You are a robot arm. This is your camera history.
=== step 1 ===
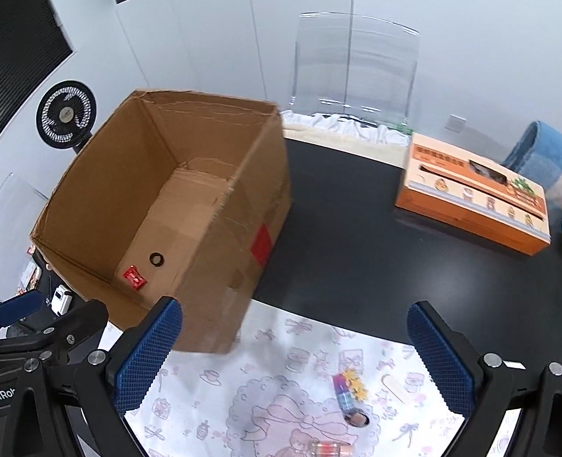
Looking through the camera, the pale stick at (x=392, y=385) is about 0.333 m away.
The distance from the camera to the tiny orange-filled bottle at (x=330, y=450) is 0.291 m.
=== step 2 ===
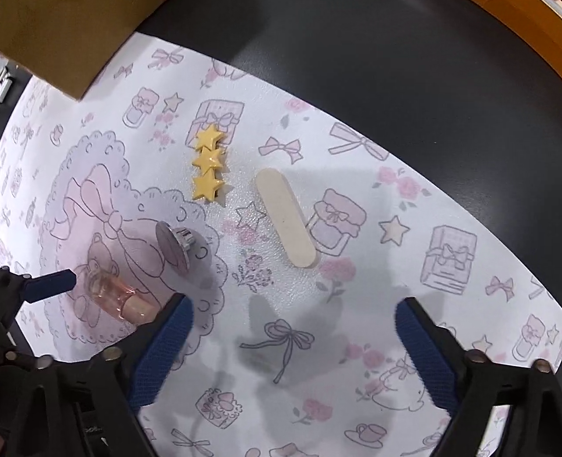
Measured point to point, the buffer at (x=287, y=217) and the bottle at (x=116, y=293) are 0.139 m apart.
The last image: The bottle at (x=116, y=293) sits 0.170 m from the camera.
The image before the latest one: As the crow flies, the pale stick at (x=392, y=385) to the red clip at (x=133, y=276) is 0.468 m.
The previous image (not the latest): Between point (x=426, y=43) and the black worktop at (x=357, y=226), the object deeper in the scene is point (x=426, y=43).
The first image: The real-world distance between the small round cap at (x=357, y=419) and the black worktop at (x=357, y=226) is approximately 0.322 m.
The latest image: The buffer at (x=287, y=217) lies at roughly 0.168 m from the camera.
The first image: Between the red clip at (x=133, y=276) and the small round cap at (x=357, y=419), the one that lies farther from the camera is the red clip.
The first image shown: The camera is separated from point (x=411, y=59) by 0.732 m.
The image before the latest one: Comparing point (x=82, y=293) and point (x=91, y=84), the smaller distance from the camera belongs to point (x=82, y=293).
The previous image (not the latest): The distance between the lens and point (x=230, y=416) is 0.342 m.
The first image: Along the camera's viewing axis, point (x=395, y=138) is 0.897 m out.
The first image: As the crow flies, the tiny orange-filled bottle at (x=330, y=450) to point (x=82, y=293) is 0.381 m.
